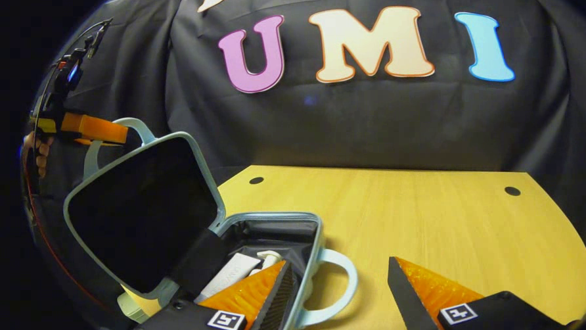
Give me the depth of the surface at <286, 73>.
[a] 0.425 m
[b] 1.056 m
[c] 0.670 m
[c] 0.670 m
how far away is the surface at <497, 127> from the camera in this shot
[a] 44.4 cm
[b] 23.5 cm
[a] 44.4 cm
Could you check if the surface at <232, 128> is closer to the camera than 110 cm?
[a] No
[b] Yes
[b] Yes
